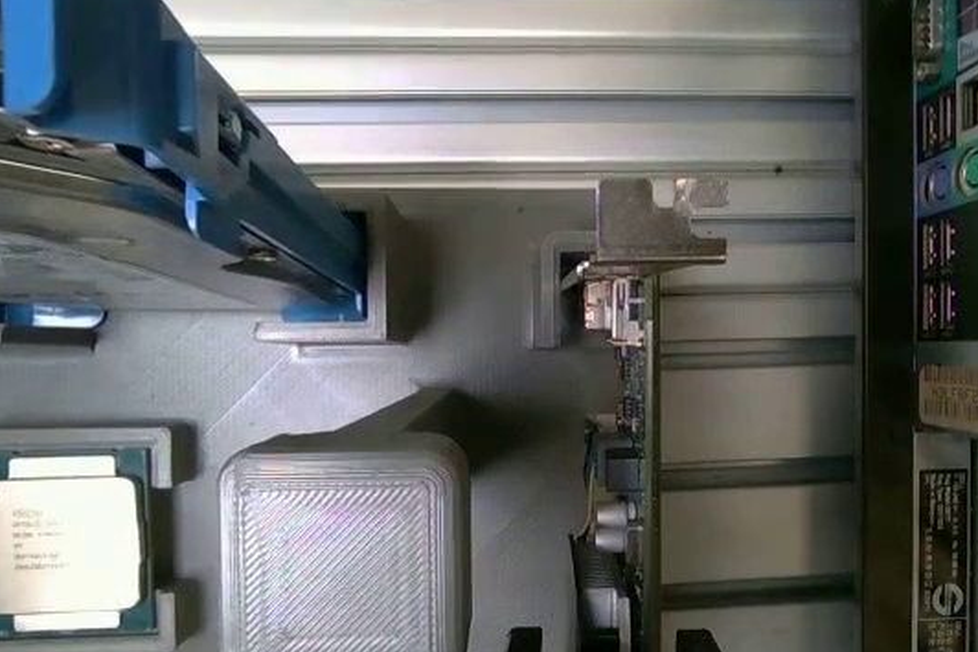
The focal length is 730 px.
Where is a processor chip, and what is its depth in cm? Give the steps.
Pixel: (59, 539)
Edge pixels: (59, 480), (63, 612)
Span in the image = sqrt((63 - 59)^2 + (612 - 480)^2) = 132 px
Physical span ≈ 3.7 cm
Distance from the camera = focal length * physical span / span in the image = 730 * 3.7 / 132 = 20.5 cm
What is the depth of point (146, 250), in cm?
11.7
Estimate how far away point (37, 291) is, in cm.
17.0
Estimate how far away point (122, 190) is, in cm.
8.7
